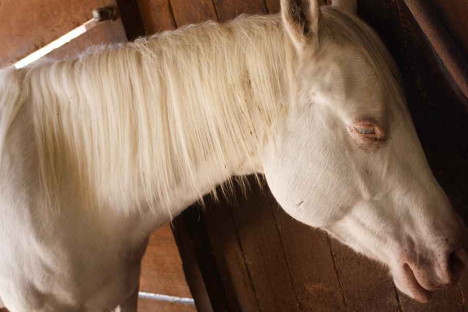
depth reading for point (265, 85) (centimeters) ... 90.3
depth order the wooden plank at (163, 266) vs point (54, 91) - farther ... wooden plank at (163, 266)
camera depth of point (227, 71) (centimeters) ... 91.6
